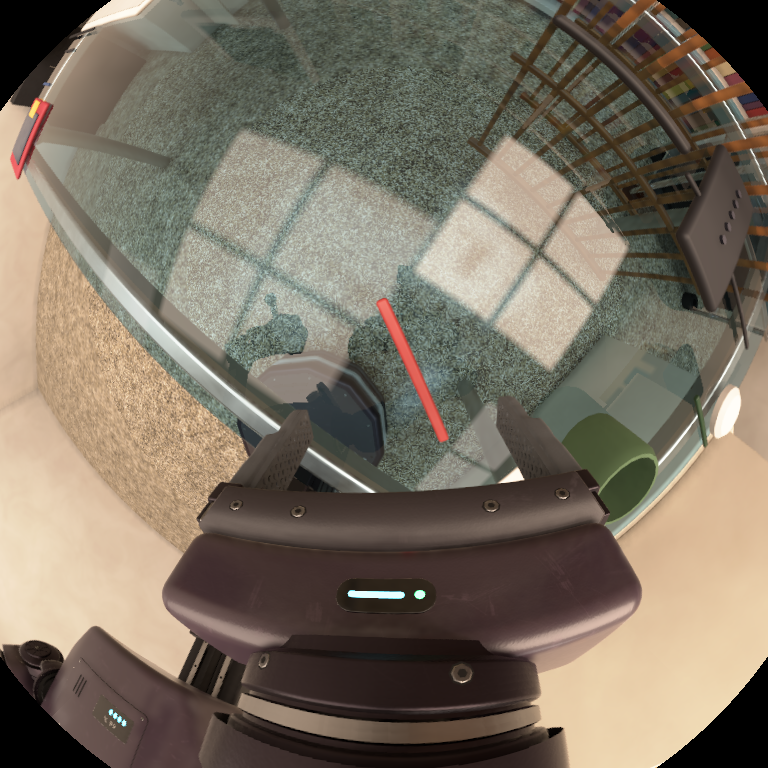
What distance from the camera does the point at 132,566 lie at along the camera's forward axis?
4.394 ft

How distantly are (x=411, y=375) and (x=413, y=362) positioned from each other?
0.037ft

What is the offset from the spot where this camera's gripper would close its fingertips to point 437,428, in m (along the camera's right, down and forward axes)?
(0.037, 0.020, 0.089)

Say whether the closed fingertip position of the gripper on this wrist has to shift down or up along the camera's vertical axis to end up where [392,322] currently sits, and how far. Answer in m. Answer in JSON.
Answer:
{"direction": "up", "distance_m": 0.069}

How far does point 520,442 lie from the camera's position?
0.390ft

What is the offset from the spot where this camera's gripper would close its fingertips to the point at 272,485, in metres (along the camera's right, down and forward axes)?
(-0.059, 0.024, -0.051)

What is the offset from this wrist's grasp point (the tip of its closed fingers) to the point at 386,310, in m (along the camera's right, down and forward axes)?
(-0.009, -0.078, 0.055)

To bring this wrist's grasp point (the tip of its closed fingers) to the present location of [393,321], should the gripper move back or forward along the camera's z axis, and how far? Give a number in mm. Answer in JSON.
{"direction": "forward", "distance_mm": 57}

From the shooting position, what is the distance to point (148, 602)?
1217 millimetres

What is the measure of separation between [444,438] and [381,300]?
0.135 metres

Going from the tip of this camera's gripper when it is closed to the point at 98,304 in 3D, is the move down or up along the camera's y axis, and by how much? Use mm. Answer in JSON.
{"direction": "up", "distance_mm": 492}

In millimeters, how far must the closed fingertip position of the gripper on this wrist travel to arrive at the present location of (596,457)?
189

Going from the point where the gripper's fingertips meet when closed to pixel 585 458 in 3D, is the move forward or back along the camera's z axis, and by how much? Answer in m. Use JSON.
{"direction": "forward", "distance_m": 0.050}

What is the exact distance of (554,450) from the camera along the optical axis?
0.098 metres

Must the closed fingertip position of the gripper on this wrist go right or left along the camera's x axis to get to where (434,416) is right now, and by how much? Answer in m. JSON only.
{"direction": "right", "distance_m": 0.034}

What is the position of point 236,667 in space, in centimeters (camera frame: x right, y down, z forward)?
(-25.5, 49.1, 26.4)

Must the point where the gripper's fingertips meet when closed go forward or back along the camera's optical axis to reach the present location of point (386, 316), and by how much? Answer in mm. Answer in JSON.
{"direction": "forward", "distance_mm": 56}

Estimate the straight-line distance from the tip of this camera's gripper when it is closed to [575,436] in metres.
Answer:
0.202

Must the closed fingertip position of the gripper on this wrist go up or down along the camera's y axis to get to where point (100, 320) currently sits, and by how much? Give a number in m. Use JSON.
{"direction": "up", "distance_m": 0.400}
